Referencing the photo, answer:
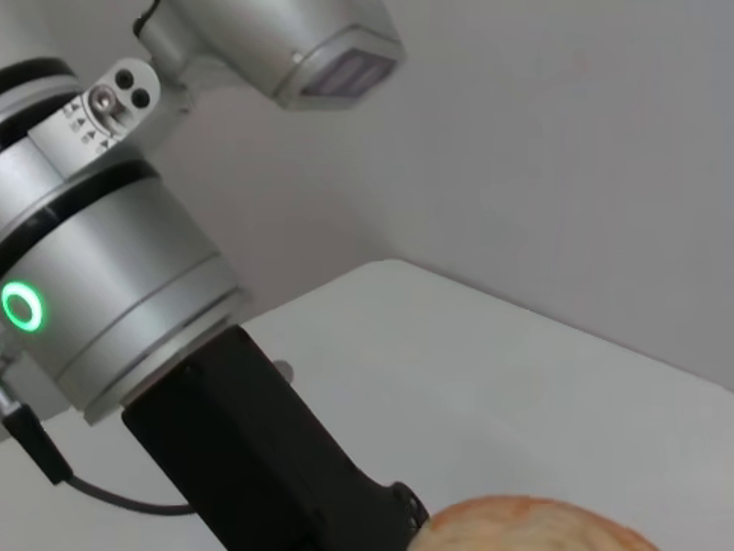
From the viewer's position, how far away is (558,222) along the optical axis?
60.9 cm

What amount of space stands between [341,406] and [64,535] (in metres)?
0.19

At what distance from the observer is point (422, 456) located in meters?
0.55

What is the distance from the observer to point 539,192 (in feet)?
2.00

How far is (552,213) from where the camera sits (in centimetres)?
60.9

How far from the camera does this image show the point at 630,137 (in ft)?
1.73

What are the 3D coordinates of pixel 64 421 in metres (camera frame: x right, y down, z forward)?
(-0.221, 0.106, 0.668)

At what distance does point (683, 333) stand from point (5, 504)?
0.44 metres

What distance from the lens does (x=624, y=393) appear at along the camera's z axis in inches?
22.06

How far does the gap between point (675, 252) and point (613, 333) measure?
0.301 ft

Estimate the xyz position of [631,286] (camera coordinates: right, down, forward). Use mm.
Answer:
(165, 7, 579)

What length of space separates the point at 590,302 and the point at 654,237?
0.280 ft

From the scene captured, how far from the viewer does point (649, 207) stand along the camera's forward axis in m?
0.54

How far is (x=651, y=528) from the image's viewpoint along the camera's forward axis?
458mm

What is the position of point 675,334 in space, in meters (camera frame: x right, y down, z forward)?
(0.186, 0.036, 0.563)

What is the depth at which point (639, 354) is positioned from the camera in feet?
1.95

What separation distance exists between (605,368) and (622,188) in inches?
4.61
